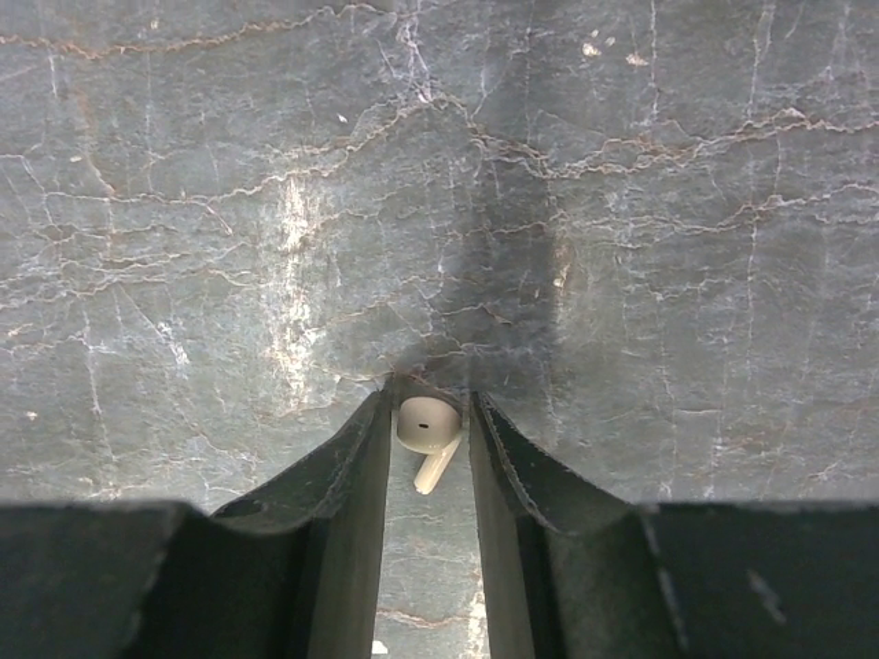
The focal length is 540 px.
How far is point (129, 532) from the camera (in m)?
0.033
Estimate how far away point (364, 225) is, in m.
0.139
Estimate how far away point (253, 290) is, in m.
0.147
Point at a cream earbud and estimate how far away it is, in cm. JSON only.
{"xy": [429, 422], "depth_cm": 15.0}
